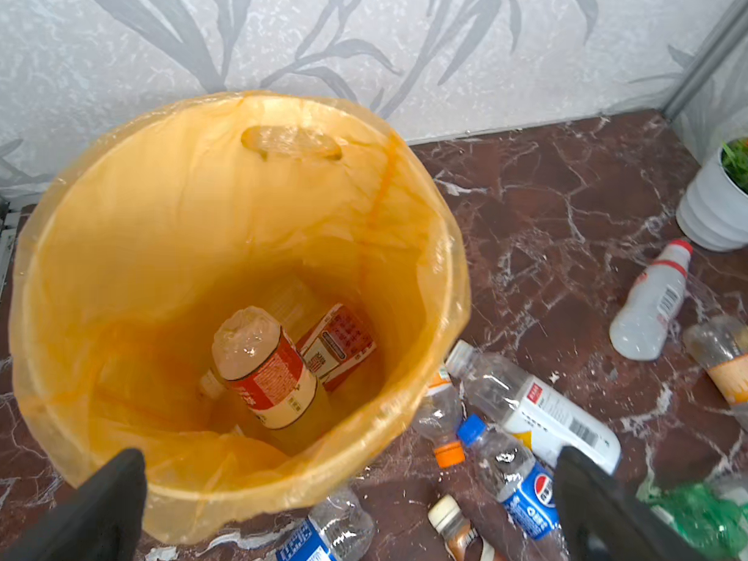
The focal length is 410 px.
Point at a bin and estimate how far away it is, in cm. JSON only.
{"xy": [234, 190], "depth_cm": 39.0}
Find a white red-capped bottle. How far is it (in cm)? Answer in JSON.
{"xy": [638, 333], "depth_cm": 49.3}
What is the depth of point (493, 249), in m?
0.61
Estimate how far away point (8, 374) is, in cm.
50.5
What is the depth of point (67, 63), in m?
0.51
